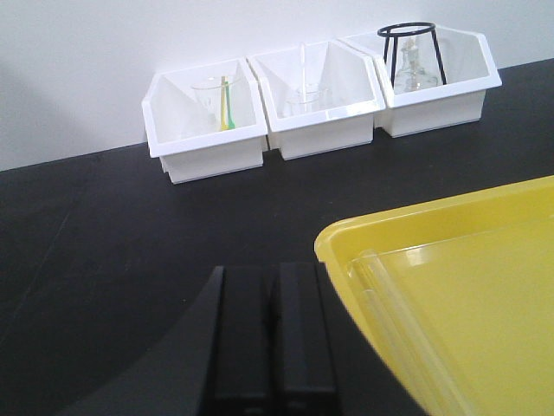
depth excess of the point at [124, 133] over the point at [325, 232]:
14.7 inches
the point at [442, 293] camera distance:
13.0 inches
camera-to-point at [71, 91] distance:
27.7 inches
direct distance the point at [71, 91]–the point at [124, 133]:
4.1 inches
